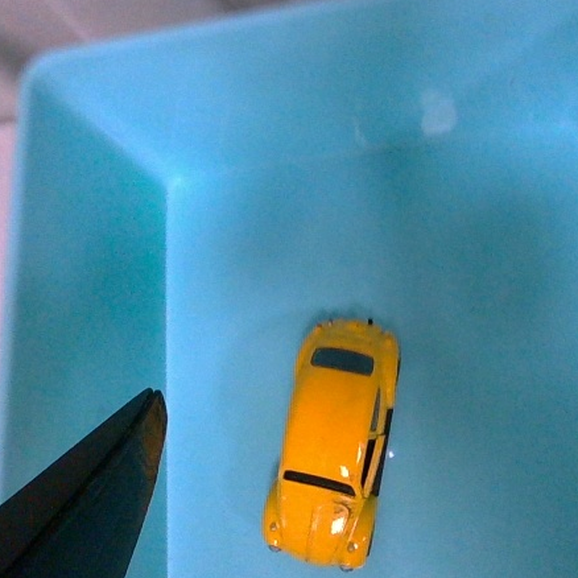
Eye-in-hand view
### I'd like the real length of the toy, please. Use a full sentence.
The true length of the toy, not its pixel size, is 98mm.

